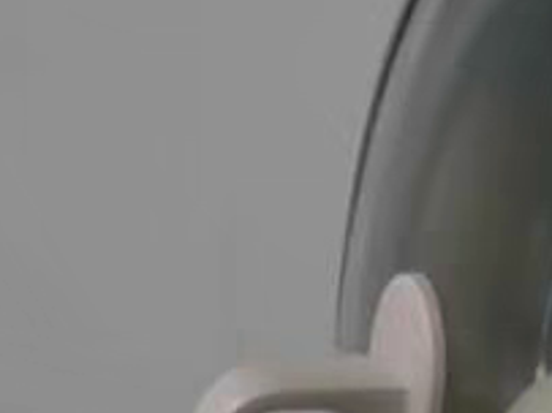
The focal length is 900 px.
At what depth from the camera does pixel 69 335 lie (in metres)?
0.504

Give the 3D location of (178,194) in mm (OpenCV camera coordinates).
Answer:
(-58, -7, 520)

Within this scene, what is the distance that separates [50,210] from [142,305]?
0.251 feet

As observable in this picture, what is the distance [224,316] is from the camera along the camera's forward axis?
523 mm

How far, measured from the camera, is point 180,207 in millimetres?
521

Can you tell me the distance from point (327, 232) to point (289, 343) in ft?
0.228

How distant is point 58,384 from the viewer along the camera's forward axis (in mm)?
501

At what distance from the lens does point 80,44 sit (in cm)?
51.2

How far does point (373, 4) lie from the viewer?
550 millimetres

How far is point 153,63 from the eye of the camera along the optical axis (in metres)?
0.521

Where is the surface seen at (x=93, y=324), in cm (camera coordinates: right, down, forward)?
(-10.6, 6.8, 50.7)

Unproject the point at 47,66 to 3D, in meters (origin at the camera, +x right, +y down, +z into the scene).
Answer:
(-0.131, -0.079, 0.508)

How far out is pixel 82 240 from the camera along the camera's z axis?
1.667 feet

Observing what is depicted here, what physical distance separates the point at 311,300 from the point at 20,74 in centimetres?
21.3

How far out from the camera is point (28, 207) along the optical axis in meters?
0.502
